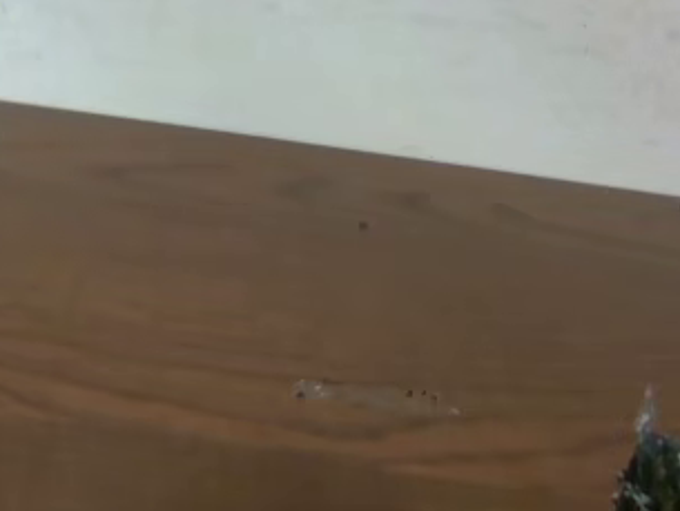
camera proximity the point at (308,413) vs the point at (386,297) - the point at (308,413)
the point at (76,90)–the point at (426,425) distance - 15.7 inches
dist the point at (614,228) to the point at (386,297) - 8.9 inches
the point at (76,90) distance from viewpoint - 22.5 inches
additional distance the point at (105,5) beyond the point at (426,425) - 7.3 inches
camera range to the point at (614,228) - 22.5 inches
the point at (308,413) to the point at (319,222) dist - 7.3 inches
